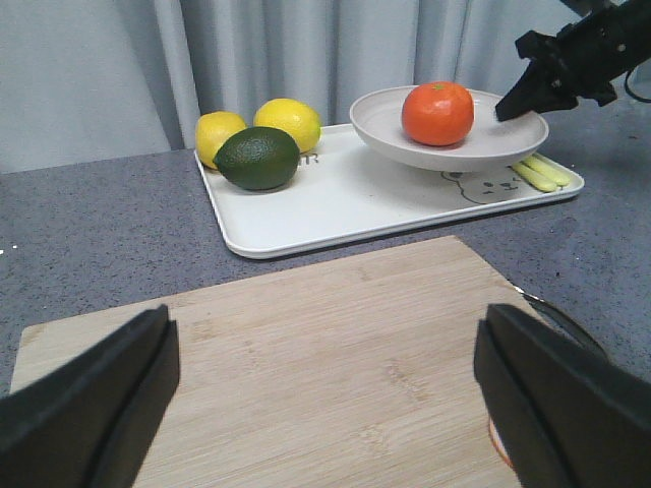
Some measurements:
**Question:** Is point <140, 151> further away from the camera than the board seen at <304, 356>? (yes/no)
**Answer:** yes

**Question:** Of point <158, 234> and point <558, 339>, which lies nearer to the camera? Use a full sentence.
**Answer:** Weighing point <158, 234> against point <558, 339> for camera distance, the nearer is point <558, 339>.

